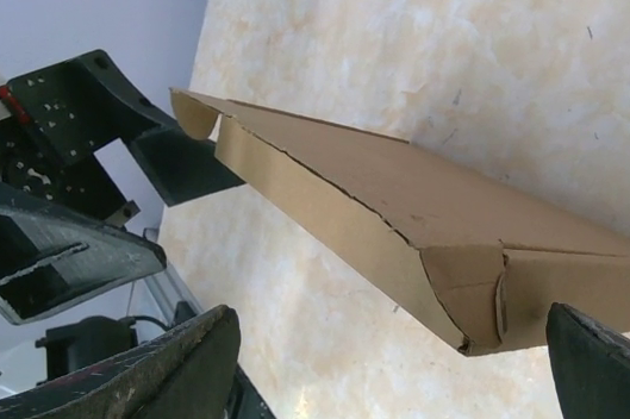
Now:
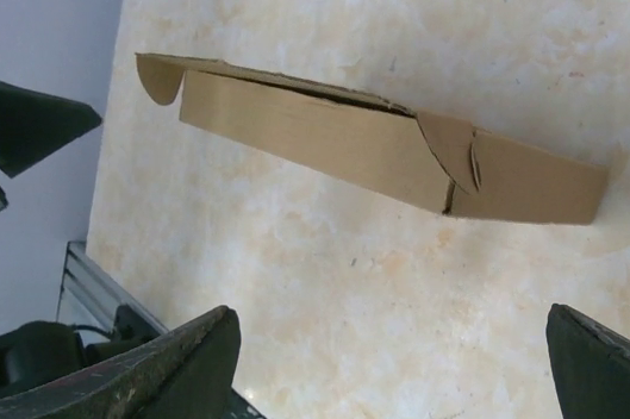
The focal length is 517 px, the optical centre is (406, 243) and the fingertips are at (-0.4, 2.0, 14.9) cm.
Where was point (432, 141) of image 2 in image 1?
[440, 284]
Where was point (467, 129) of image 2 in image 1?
[494, 256]
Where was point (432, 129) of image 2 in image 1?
[441, 266]
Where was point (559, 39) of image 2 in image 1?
out of view
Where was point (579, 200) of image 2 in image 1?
out of view
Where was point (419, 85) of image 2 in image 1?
[483, 124]
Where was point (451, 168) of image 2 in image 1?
[465, 320]
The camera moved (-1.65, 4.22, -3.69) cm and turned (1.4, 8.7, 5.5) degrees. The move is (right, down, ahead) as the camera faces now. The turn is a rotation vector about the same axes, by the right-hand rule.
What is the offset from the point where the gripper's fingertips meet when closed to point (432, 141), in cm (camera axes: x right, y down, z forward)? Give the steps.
Match in image 1: (440, 284)
Lens distortion: small
Without the rotation = (440, 284) rotated by (-1.4, -8.7, -5.5) degrees = (366, 297)
Disparity in y = 297 - 141 = 156 px
Pixels from centre = 297 - 243 = 54 px
Depth = (focal length * move down - pixels from centre * move ahead) / disparity = (517 * 4.22 - 54 * (-3.69)) / 156 = (2181.74 - (-199.26)) / 156 = 2381 / 156 = 15.3 cm
Right of the camera = (x - centre x) * depth / focal length = (432 - 406) * 15.3 / 517 = 0.8 cm
Down from the camera = (y - centre y) * depth / focal length = (141 - 243) * 15.3 / 517 = -3.0 cm
Offset = (right, down, depth) - fingertips = (0.8, -3.0, 15.3) - (-0.4, 2.0, 14.9) = (1.2, -5.0, 0.4) cm
Is that point where the fingertips would close? no
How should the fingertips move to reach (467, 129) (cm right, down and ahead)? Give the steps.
Match in image 1: (494, 256)
Lens distortion: small
Without the rotation = (494, 256) rotated by (-1.4, -8.7, -5.5) degrees = (416, 264)
Disparity in y = 264 - 129 = 135 px
Pixels from centre = 264 - 243 = 21 px
Depth = (focal length * move down - pixels from centre * move ahead) / disparity = (517 * 4.22 - 21 * (-3.69)) / 135 = (2181.74 - (-77.49)) / 135 = 2259.23 / 135 = 16.7 cm
Right of the camera = (x - centre x) * depth / focal length = (467 - 406) * 16.7 / 517 = 2.0 cm
Down from the camera = (y - centre y) * depth / focal length = (129 - 243) * 16.7 / 517 = -3.7 cm
Offset = (right, down, depth) - fingertips = (2.0, -3.7, 16.7) - (-0.4, 2.0, 14.9) = (2.4, -5.7, 1.8) cm
Is that point where the fingertips would close? no
